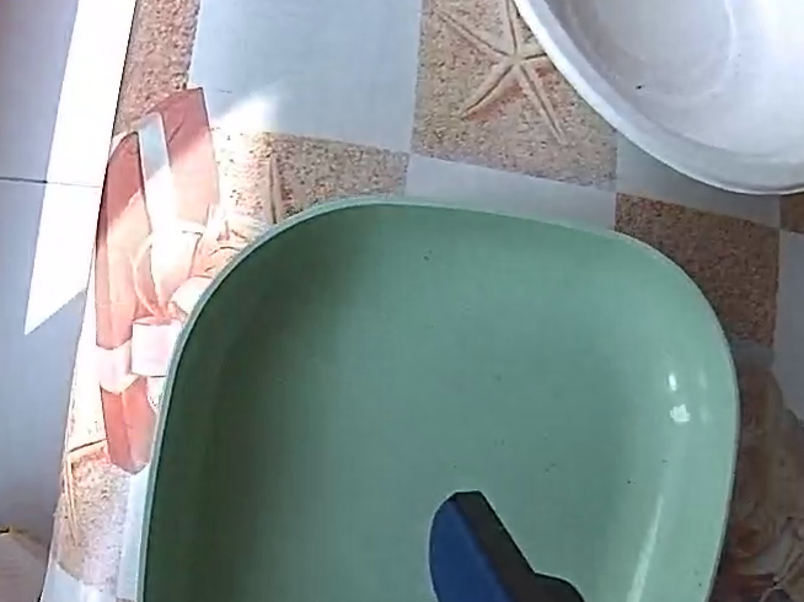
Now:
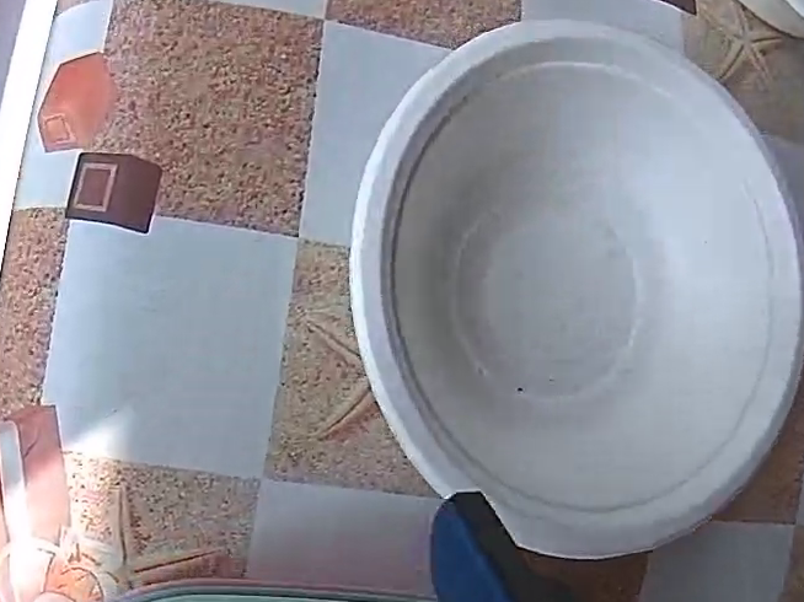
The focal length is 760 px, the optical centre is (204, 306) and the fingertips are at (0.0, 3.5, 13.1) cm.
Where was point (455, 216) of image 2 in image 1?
out of view
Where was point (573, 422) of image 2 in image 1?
[696, 102]
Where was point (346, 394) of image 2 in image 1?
[481, 79]
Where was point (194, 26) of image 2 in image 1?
out of view
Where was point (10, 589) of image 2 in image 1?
[151, 282]
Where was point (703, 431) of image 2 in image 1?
out of view
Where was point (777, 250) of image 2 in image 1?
out of view
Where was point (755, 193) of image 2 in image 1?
out of view
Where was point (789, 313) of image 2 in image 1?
out of view
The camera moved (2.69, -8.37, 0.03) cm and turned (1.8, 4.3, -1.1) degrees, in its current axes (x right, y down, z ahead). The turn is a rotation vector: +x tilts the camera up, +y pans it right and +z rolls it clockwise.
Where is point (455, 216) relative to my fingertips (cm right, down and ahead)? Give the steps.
Match in image 1: out of view, so can't triangulate
Depth by eye ~ 19.7 cm
Right of the camera ~ 6.8 cm
Down from the camera ~ -2.4 cm
From the fingertips = (right, down, depth) - fingertips = (6.8, -2.4, 19.7) - (0.0, 3.5, 13.1) = (6.8, -5.9, 6.6) cm
Would closing now pinch that exact spot? no
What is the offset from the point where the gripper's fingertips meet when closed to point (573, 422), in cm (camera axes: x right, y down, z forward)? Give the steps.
Match in image 1: (696, 102)
Lens distortion: too large to triangulate
Depth by eye ~ 19.4 cm
Right of the camera ~ 10.4 cm
Down from the camera ~ 3.3 cm
From the fingertips = (right, down, depth) - fingertips = (10.4, 3.3, 19.4) - (0.0, 3.5, 13.1) = (10.4, -0.2, 6.3) cm
Would closing now pinch that exact spot? no
